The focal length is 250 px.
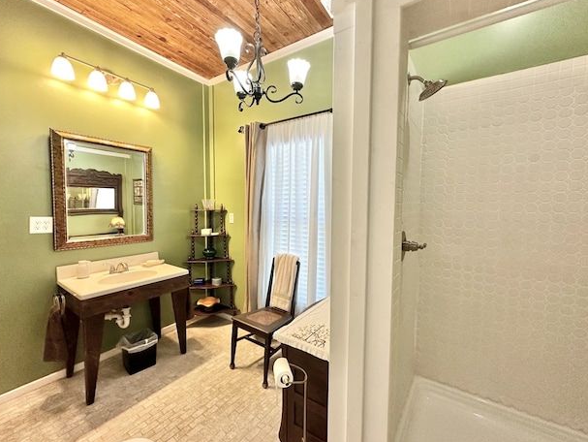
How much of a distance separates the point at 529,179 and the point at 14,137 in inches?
126

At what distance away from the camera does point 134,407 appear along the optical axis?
171 centimetres

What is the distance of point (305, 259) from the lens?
2.35 metres

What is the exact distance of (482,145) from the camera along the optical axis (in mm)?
1356

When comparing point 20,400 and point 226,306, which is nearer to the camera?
point 20,400

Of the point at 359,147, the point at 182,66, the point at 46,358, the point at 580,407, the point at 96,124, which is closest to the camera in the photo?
the point at 359,147

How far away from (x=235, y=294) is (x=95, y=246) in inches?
56.3

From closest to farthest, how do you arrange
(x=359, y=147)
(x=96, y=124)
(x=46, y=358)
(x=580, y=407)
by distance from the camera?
(x=359, y=147), (x=580, y=407), (x=46, y=358), (x=96, y=124)

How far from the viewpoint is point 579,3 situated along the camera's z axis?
1153 millimetres

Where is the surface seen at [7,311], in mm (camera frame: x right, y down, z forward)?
(-2007, 634, 1760)

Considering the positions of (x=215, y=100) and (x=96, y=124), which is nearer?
(x=96, y=124)

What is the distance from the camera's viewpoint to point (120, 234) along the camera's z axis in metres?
2.33

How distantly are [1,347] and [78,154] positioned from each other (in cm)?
148

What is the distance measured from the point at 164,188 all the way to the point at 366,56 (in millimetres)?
2508

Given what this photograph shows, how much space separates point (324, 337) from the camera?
3.89 feet

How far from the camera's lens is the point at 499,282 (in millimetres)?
1361

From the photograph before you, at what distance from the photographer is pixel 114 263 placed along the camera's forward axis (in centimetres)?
227

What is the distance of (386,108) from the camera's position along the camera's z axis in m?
0.70

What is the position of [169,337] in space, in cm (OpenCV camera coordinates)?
(-130, 121, 261)

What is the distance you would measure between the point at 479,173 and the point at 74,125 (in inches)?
115

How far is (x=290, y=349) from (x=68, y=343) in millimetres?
1886

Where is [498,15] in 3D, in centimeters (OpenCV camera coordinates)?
(68, -68, 81)

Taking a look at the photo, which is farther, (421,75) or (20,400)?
(20,400)
